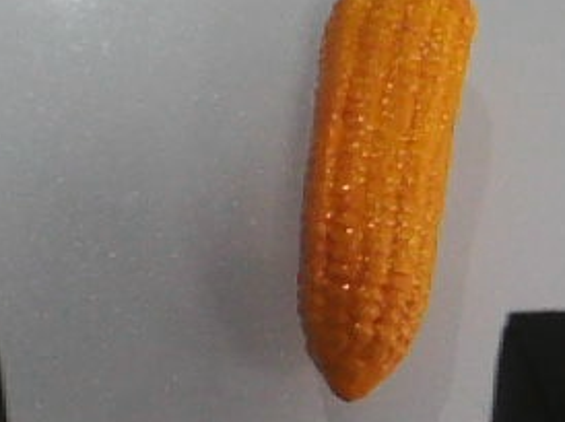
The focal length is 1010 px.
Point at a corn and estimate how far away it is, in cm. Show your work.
Location: (403, 19)
Endpoints: (309, 166), (444, 189)
Span in the image = √((444 − 309)² + (189 − 166)²) = 137 px
Real span ≈ 3.9 cm
Distance = focal length × real span / span in the image = 1010 × 3.9 / 137 = 28.8 cm
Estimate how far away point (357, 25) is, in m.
0.310
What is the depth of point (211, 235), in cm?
32.6
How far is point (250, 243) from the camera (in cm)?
32.5
